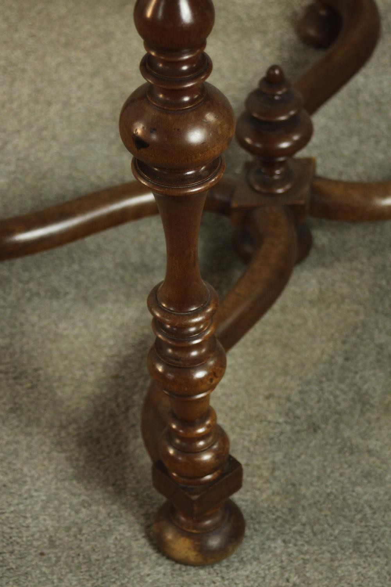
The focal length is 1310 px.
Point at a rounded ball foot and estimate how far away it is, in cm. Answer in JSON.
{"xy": [198, 539], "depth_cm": 110.2}
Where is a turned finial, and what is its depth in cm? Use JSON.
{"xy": [273, 132], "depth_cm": 129.6}
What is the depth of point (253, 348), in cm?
130.4
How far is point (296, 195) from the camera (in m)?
1.331
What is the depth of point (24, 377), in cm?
126.3
